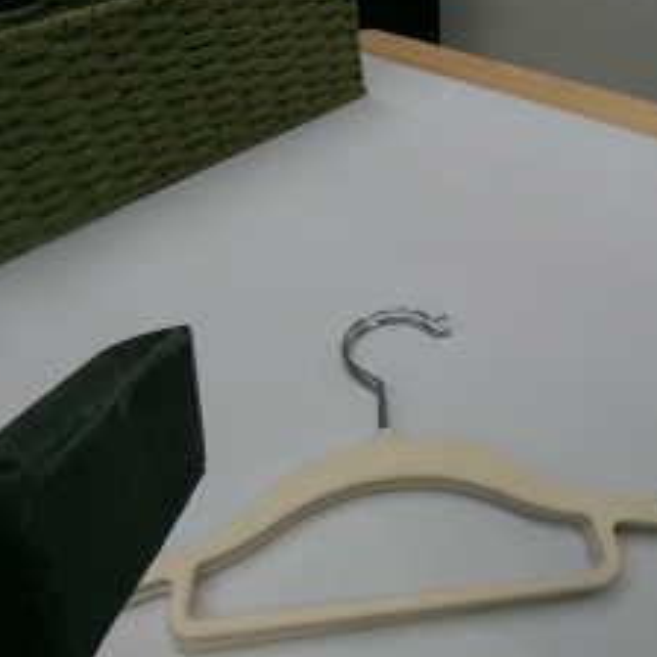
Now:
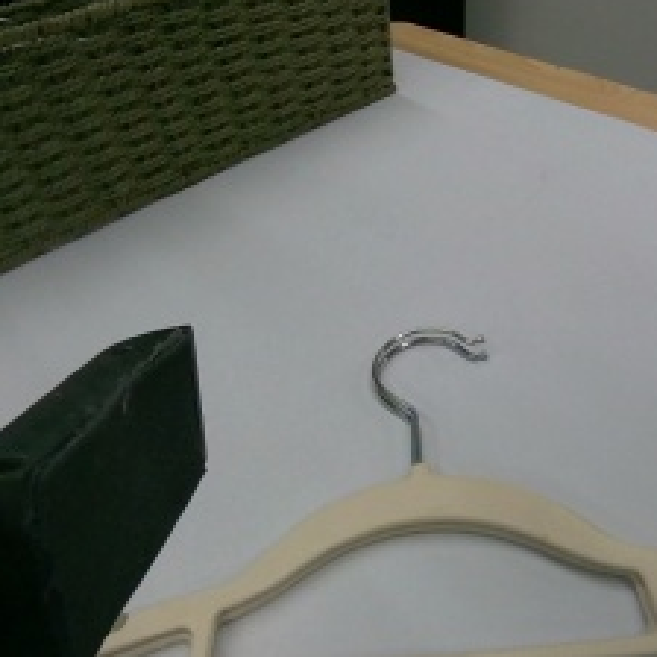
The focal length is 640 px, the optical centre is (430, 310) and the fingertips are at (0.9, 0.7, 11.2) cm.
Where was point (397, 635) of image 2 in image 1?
[364, 580]
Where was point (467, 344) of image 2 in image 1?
[431, 321]
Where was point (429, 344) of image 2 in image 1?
[396, 323]
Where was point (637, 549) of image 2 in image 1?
[586, 496]
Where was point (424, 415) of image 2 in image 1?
[391, 386]
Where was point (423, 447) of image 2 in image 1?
[389, 414]
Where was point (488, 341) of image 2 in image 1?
[452, 318]
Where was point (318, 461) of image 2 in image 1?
[290, 430]
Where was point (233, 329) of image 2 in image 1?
[209, 314]
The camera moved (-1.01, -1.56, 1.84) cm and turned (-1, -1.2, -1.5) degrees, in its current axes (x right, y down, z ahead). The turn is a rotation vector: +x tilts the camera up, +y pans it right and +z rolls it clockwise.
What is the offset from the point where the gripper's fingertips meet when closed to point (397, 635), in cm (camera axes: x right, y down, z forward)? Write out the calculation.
In image 1: (364, 580)
Lens distortion: small
Corrected for the turn = (364, 580) rotated by (1, 1.2, 1.5) degrees = (371, 565)
Shift in y = 565 - 635 = -70 px
Pixels from centre = 565 - 310 = 255 px
Depth = (focal length · move down - pixels from centre · move ahead) / shift = (640 · (-1.56) - 255 · 1.84) / (-70) = (-998.4 - 469.2) / (-70) = -1467.6 / (-70) = 21.0 cm
Right of the camera = (x - centre x) · depth / focal length = (397 - 430) · 21.0 / 640 = -1.1 cm
Down from the camera = (y - centre y) · depth / focal length = (635 - 310) · 21.0 / 640 = 10.7 cm
Offset = (right, down, depth) - fingertips = (-1.1, 10.7, 21.0) - (0.9, 0.7, 11.2) = (-2.0, 10.0, 9.8) cm
Between the fingers? no
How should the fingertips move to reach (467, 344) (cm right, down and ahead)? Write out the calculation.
In image 1: (431, 321)
Lens distortion: small
Corrected for the turn = (431, 321) rotated by (1, 1.2, 1.5) degrees = (444, 310)
Shift in y = 310 - 344 = -34 px
Pixels from centre = 310 - 310 = 0 px
Depth = (focal length · move down - pixels from centre · move ahead) / shift = (640 · (-1.56) - 0 · 1.84) / (-34) = (-998.4 - 0) / (-34) = -998.4 / (-34) = 29.4 cm
Right of the camera = (x - centre x) · depth / focal length = (467 - 430) · 29.4 / 640 = 1.7 cm
Down from the camera = (y - centre y) · depth / focal length = (344 - 310) · 29.4 / 640 = 1.6 cm
Offset = (right, down, depth) - fingertips = (1.7, 1.6, 29.4) - (0.9, 0.7, 11.2) = (0.8, 0.9, 18.2) cm
Between the fingers? no
